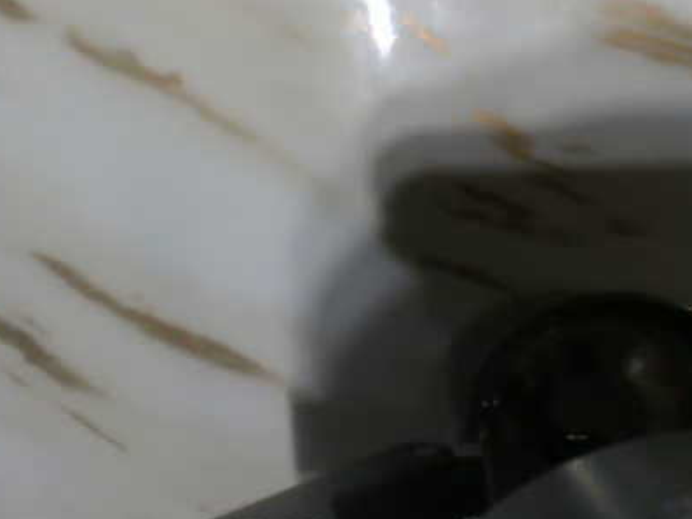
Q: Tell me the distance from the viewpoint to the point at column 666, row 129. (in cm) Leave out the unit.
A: 19.5
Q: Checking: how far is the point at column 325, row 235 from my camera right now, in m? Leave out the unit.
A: 0.209
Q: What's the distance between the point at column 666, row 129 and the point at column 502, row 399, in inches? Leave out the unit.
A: 3.2
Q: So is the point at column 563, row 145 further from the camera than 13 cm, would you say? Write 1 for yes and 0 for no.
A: 1
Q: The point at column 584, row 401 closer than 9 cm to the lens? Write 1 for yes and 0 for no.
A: 0
